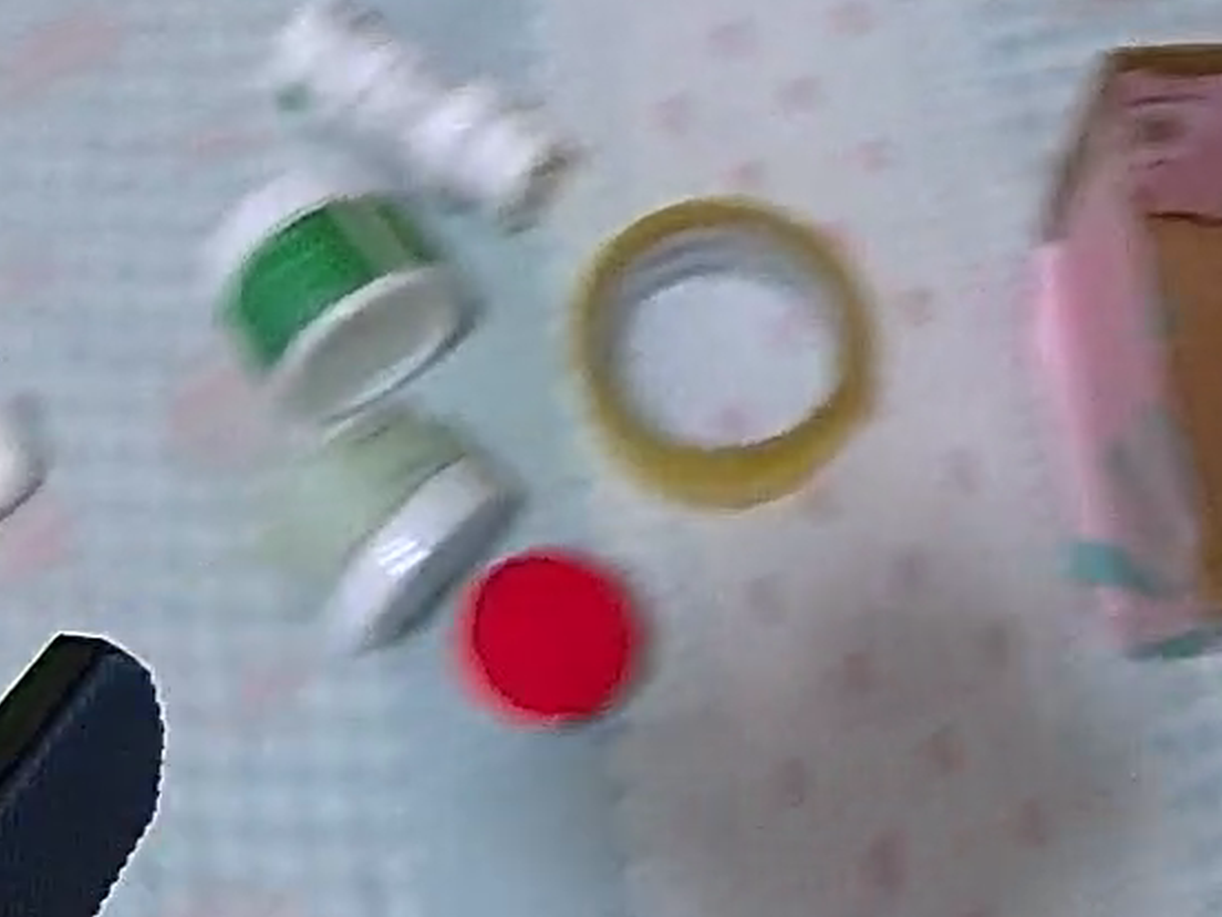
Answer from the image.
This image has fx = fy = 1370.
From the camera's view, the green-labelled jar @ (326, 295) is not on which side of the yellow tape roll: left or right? right
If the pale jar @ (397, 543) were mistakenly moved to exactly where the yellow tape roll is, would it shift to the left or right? right
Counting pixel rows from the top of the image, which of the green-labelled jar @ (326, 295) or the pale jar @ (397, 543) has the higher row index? the pale jar
